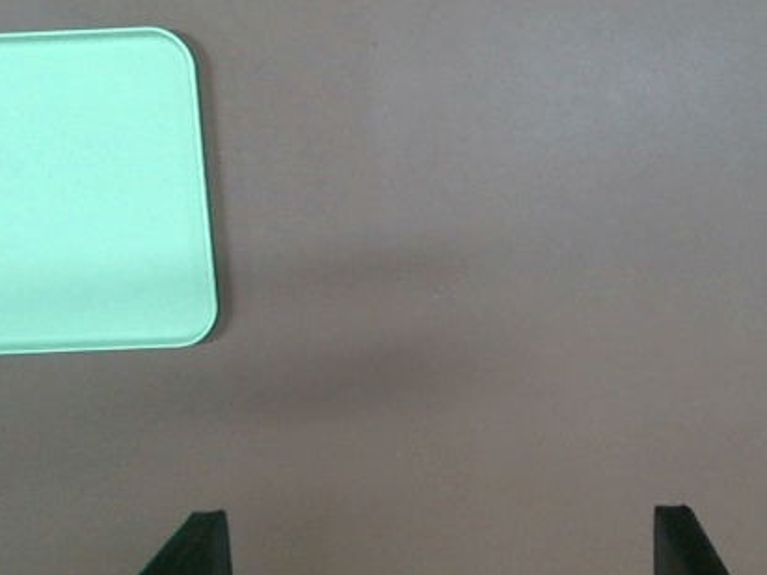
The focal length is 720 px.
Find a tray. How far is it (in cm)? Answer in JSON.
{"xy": [49, 201], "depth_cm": 60.1}
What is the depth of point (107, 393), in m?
0.630
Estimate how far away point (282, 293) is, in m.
0.616
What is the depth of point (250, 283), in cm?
61.5
